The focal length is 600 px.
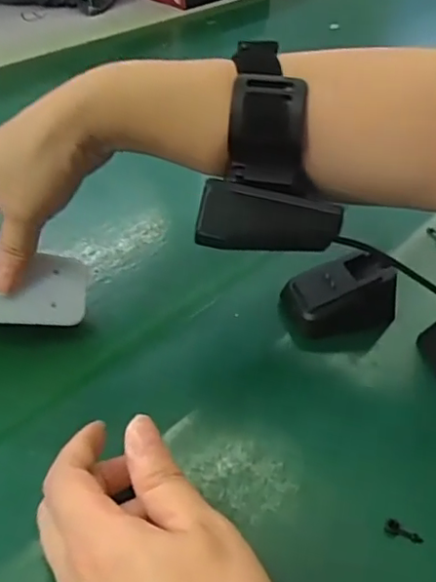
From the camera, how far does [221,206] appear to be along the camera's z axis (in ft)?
0.96

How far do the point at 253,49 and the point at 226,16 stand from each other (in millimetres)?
544

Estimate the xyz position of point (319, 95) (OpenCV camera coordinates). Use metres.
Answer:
(0.048, -0.092, 0.279)

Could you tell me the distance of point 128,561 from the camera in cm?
19.5

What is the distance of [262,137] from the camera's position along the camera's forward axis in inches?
11.25

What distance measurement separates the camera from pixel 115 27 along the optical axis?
0.72 meters

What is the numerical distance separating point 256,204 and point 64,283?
0.418 ft

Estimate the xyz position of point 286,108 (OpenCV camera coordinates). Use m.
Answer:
(0.032, -0.085, 0.278)

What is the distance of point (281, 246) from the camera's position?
0.31 metres

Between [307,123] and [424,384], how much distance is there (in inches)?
7.35

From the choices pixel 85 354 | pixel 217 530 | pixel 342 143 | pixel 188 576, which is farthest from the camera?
pixel 85 354

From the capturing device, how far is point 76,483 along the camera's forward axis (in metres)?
0.22

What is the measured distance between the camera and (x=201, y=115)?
28.8cm

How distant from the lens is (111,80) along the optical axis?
0.29 m

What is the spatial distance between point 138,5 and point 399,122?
59.7 cm

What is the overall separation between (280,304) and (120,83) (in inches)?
6.52

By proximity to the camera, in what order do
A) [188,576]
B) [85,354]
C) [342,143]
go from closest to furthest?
[188,576] → [342,143] → [85,354]

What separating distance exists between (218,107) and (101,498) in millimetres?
181

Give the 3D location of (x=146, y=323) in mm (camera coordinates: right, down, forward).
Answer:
(-45, 20, 380)

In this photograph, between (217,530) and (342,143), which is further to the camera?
(342,143)

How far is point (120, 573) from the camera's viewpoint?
0.19 meters

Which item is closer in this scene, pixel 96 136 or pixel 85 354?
pixel 96 136

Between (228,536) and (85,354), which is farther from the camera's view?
(85,354)
